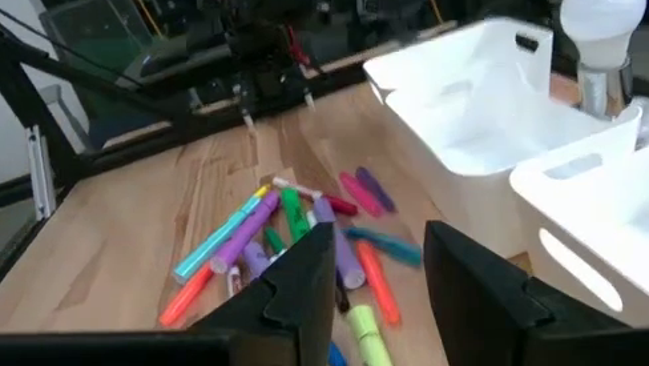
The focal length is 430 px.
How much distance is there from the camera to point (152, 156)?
738 millimetres

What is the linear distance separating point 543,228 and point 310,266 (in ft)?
0.625

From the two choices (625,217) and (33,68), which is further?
(33,68)

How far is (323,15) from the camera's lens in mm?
571

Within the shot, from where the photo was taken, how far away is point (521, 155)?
1.336ft

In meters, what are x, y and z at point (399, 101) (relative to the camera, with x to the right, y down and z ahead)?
(0.077, -0.083, 0.434)

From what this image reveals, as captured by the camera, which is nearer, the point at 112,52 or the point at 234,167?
the point at 234,167

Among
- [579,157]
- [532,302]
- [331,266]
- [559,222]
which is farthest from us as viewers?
[579,157]

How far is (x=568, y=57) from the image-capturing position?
529 mm

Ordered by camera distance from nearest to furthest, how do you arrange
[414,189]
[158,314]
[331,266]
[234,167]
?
[331,266], [158,314], [414,189], [234,167]

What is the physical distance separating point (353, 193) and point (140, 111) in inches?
18.32

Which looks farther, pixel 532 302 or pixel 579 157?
pixel 579 157

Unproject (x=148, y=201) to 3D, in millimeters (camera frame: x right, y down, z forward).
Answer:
(-234, 24, 584)

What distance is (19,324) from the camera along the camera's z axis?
0.434 m

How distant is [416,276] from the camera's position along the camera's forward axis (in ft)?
1.064

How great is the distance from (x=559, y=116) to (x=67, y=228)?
605 millimetres

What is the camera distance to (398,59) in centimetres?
55.3

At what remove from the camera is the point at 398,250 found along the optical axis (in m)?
0.346

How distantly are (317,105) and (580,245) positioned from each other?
1.814 ft

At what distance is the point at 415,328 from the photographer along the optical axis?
28.6 centimetres

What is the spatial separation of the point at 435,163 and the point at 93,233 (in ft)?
1.460

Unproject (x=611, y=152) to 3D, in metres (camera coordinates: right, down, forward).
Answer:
(0.188, -0.020, 0.273)

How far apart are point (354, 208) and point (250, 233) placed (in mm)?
101
